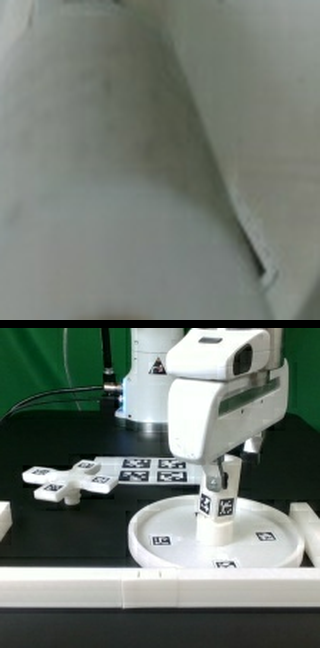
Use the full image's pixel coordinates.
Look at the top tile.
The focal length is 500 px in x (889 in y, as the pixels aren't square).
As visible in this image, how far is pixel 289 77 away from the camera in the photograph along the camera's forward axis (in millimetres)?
153

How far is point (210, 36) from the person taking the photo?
14.8cm

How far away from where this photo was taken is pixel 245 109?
15.4 centimetres

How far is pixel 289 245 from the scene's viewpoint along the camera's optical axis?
0.166 meters

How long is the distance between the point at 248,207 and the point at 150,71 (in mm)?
89

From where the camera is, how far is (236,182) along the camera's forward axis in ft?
0.524

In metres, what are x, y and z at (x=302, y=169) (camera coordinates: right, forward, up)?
(0.045, 0.160, -0.002)

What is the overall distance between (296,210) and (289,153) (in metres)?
0.012

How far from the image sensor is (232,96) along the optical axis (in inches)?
6.01

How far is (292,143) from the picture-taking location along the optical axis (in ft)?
0.518

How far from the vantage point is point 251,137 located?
0.513 ft

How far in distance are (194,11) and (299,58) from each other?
0.033 m

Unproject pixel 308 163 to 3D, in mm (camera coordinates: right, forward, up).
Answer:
(47, 160, 0)

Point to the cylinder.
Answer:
[99, 213]

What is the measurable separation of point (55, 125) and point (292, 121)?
102 mm
